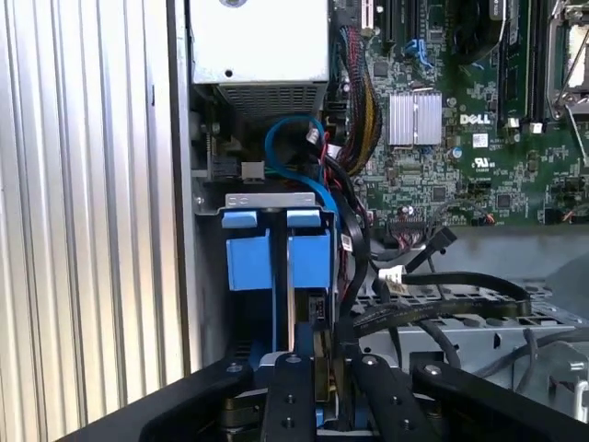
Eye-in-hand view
Prompt: How wide is the finned silver heatsink at (414,110) where the fingers would close on it?
Response: About 4.4cm, judging by the image.

Prompt: What's the camera depth reading for the finned silver heatsink at (414,110)?
Response: The camera is 30.2cm from the finned silver heatsink at (414,110).

